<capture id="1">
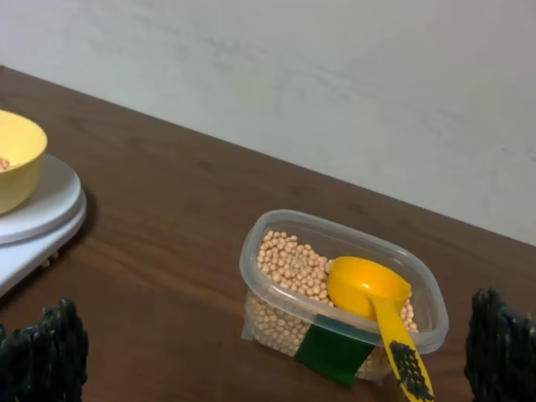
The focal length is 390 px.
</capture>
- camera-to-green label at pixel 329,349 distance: 27.6 centimetres
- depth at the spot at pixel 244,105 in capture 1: 60.2 centimetres
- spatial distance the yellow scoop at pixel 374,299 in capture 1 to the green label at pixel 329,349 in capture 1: 4.8 centimetres
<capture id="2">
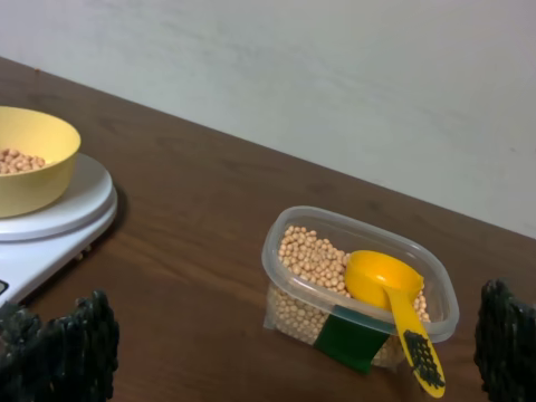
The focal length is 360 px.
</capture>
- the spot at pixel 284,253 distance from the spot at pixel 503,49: 47.4 centimetres
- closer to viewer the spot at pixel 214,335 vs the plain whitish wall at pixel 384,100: The spot at pixel 214,335
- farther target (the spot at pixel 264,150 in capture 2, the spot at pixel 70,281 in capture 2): The spot at pixel 264,150 in capture 2
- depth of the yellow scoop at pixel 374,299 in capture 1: 27.5 centimetres
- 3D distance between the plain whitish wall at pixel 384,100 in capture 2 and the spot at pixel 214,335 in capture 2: 44.6 centimetres
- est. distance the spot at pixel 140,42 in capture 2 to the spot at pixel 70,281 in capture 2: 43.2 centimetres
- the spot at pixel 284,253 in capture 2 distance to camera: 29.8 centimetres
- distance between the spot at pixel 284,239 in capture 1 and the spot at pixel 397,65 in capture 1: 36.1 centimetres
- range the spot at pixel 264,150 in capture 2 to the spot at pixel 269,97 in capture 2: 8.6 centimetres
